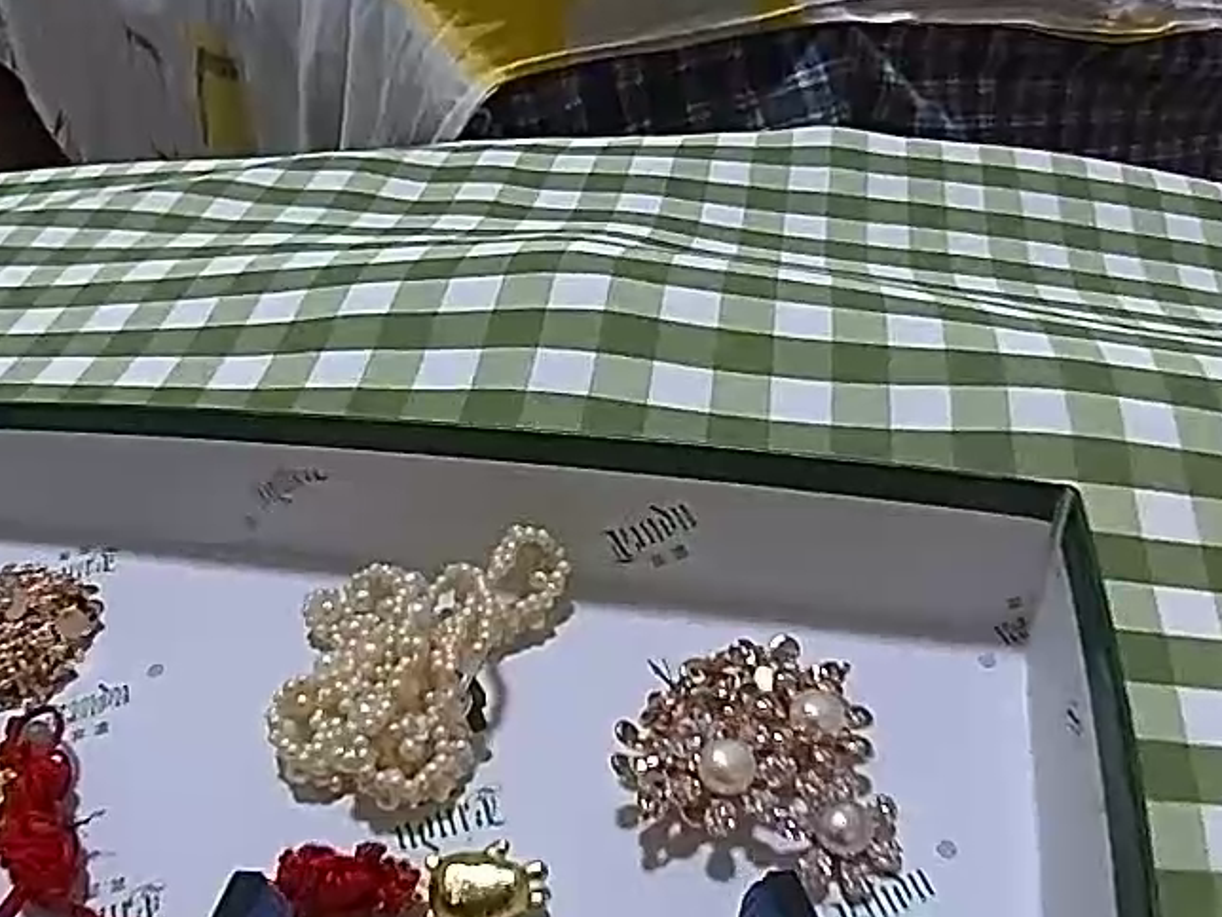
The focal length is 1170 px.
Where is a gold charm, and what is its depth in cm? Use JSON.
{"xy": [490, 893], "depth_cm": 17.7}
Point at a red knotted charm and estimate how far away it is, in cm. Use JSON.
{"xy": [363, 893], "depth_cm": 17.4}
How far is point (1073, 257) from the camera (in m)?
0.357
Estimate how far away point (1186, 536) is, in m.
0.229
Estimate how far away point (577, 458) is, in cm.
21.0
